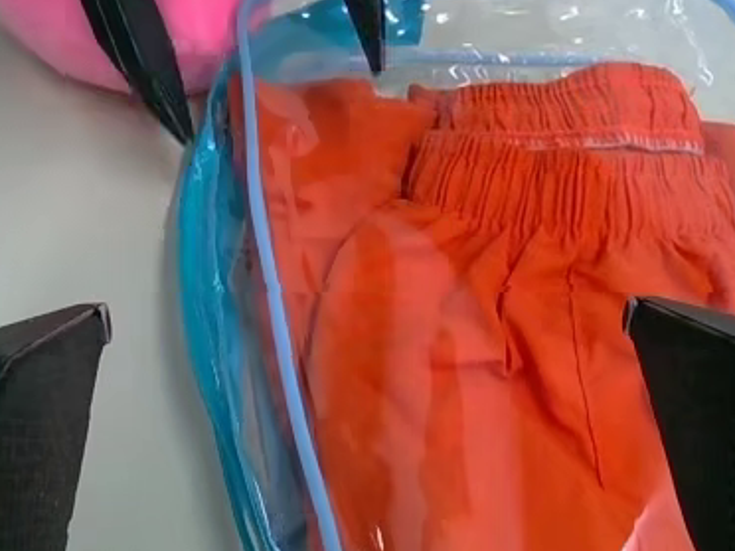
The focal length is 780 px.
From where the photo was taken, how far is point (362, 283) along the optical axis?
20.1cm

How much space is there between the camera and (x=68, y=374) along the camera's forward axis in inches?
3.47

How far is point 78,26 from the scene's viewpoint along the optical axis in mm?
232

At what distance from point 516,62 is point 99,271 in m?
0.18

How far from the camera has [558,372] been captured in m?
0.19

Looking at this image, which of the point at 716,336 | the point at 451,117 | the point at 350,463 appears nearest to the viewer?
the point at 716,336

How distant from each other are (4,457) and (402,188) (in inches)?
6.90

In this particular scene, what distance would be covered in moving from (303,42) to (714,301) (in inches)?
6.03

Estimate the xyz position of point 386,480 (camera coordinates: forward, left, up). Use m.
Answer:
(0.170, -0.004, -0.045)

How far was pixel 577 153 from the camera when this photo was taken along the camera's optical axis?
23.7 centimetres

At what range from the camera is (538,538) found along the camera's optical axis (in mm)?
168

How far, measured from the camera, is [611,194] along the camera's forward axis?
0.23 metres

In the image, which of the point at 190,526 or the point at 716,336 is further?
the point at 190,526

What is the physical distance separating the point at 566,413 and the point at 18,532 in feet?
0.46

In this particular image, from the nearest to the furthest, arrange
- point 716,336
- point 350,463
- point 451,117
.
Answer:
point 716,336 → point 350,463 → point 451,117

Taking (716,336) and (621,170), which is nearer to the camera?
(716,336)

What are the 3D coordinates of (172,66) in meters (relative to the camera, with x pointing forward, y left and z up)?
(0.230, 0.059, 0.063)

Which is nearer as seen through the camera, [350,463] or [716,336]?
[716,336]

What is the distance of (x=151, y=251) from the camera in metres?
0.22

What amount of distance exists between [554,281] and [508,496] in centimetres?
6.4

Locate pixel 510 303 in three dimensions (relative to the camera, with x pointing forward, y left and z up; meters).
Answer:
(0.204, -0.037, -0.007)

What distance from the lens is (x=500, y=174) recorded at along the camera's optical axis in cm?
23.1

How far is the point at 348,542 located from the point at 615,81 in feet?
0.58
